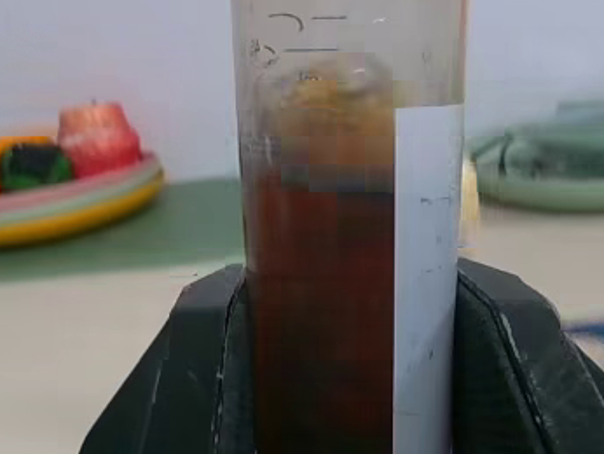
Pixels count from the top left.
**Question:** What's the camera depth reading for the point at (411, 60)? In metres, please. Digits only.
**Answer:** 0.072

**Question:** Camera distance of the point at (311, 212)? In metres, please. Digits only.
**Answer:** 0.074

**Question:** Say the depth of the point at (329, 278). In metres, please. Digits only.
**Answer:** 0.075

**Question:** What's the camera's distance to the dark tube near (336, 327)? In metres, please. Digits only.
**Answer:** 0.076

